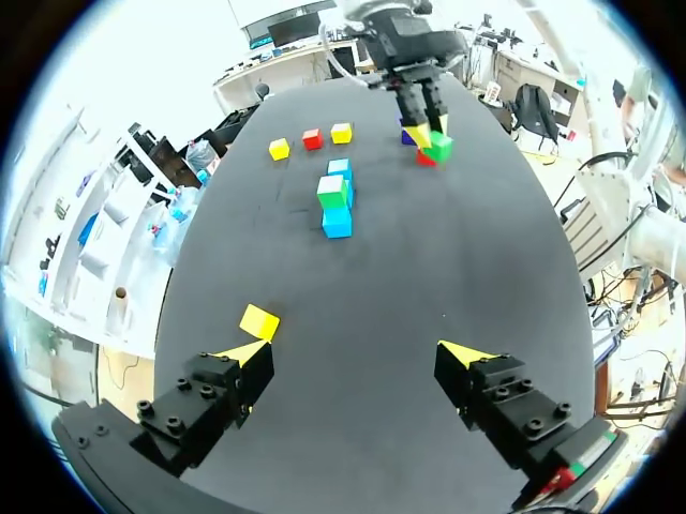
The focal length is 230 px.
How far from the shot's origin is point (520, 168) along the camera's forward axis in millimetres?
299

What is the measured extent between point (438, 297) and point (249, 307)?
213 mm

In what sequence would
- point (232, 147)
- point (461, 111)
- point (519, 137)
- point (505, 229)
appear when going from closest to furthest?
point (505, 229) < point (461, 111) < point (232, 147) < point (519, 137)

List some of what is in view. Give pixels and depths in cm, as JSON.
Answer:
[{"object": "loose yellow cube", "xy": [258, 321], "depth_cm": 22.5}]

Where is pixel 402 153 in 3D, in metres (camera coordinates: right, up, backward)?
(0.084, 0.186, -0.349)

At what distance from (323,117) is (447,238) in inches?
16.60

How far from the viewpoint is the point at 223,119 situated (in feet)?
7.07

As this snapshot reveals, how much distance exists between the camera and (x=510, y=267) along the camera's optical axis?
9.12 inches

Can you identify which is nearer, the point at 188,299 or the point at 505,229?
the point at 505,229

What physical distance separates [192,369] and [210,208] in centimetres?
42.2

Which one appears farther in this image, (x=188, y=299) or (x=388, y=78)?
(x=188, y=299)

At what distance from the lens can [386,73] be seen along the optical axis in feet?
0.62

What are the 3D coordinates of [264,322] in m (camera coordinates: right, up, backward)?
(-0.097, -0.067, -0.227)

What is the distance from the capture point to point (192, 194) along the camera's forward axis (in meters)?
1.13

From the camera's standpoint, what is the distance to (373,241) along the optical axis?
28.1 cm

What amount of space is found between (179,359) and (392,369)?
0.32 m

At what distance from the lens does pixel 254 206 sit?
1.159 ft

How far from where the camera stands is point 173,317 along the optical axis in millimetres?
283
